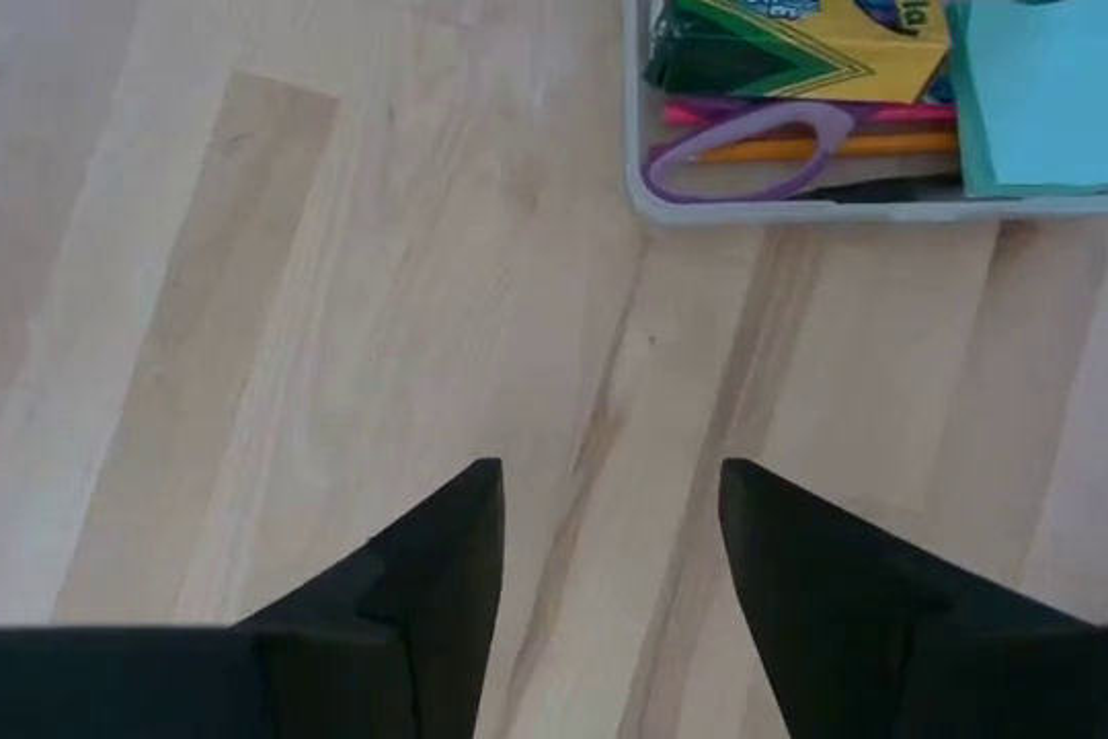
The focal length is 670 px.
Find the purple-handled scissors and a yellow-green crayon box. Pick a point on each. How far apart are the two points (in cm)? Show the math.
Purple-handled scissors: pixel (752, 120), depth ≈ 25.6 cm
Yellow-green crayon box: pixel (821, 50), depth ≈ 23.5 cm
Offset across the image ≈ 2.5 cm
Depth offset = 25.6 - 23.5 = 2.1 cm
Distance = sqrt(offset across the image^2 + depth offset^2) = sqrt(2.5^2 + 2.1^2) = 3.3 cm
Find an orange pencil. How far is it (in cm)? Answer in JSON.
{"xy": [930, 142], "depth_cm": 26.6}
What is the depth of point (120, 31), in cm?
28.1
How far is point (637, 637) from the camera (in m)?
0.266
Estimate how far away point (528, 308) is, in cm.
27.3
